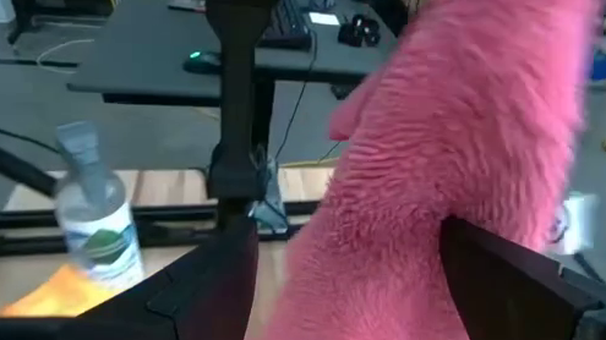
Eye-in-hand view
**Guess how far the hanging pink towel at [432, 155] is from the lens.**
About 11.1 cm

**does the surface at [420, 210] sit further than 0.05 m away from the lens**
Yes

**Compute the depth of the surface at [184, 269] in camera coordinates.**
About 7.5 cm

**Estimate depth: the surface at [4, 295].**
About 54.0 cm

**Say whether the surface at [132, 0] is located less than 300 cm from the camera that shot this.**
Yes

